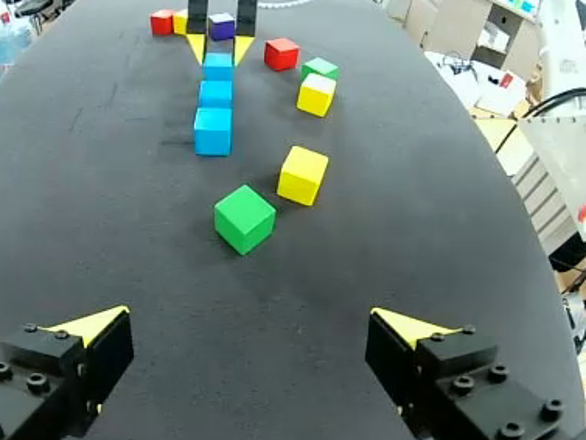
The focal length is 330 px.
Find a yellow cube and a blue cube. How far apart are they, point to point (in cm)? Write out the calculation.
Yellow cube: pixel (303, 170), depth ~ 24.6 cm
Blue cube: pixel (213, 123), depth ~ 27.2 cm
Difference across the image ~ 8.3 cm
Depth difference = 27.2 - 24.6 = 2.6 cm
Distance = sqrt(difference across the image**2 + depth difference**2) = sqrt(8.3**2 + 2.6**2) = 8.7 cm
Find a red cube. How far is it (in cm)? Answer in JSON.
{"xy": [280, 50], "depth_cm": 36.3}
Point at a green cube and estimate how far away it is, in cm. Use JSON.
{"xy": [244, 216], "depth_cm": 21.7}
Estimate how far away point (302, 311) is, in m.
0.207
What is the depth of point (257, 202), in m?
0.224
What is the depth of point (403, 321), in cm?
9.0
